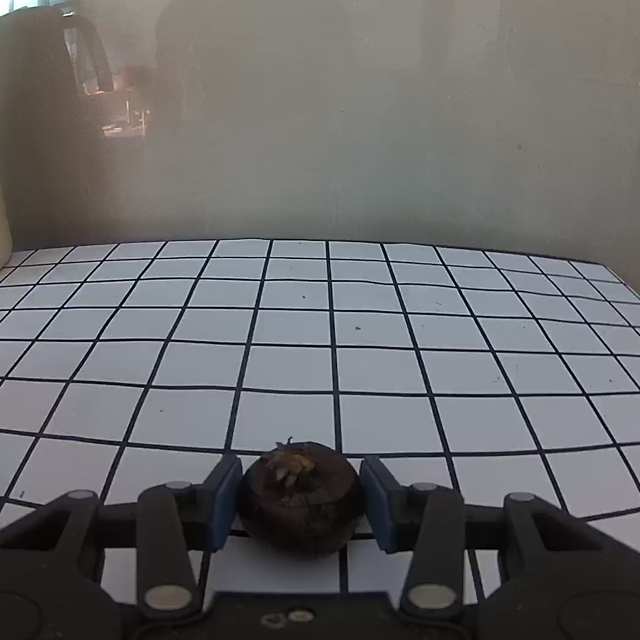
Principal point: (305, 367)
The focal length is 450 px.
x, y, z in m of the dark round mangosteen relative to the camera (x right, y down, z forward)? [0.000, 0.038, 0.121]
